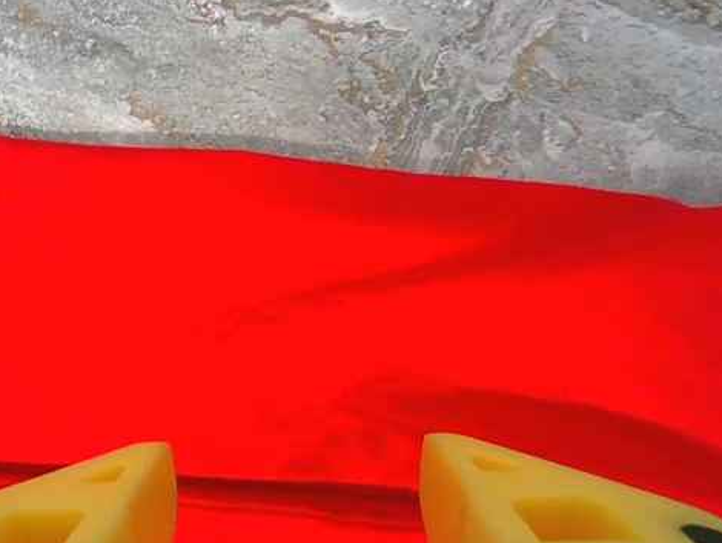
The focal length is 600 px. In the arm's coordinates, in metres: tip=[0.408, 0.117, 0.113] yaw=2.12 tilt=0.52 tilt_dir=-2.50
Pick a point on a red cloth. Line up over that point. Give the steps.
Red cloth: pixel (258, 316)
Spot straight below the gripper: (311, 379)
Gap right in the image ≈ -0.015 m
Gap up in the image ≈ 0.020 m
Image right, in the arm's axes = (cos(yaw), sin(yaw)) = (cos(2.12), sin(2.12)) = (-0.522, 0.853)
Image up, in the arm's axes = (-sin(yaw), cos(yaw)) = (-0.853, -0.522)
Move = gap right × image right + gap up × image up = -0.015 × (-0.522, 0.853) + 0.020 × (-0.853, -0.522) = (-0.009, -0.023) m
New position = tip + move = (0.408, 0.117) + (-0.009, -0.023) = (0.399, 0.094) m
Distance to move = √((-0.009)² + (-0.023)²) = 0.025 m
Lined up to begin with (within 0.02 m)? 0.025 ≥ 0.02, so no
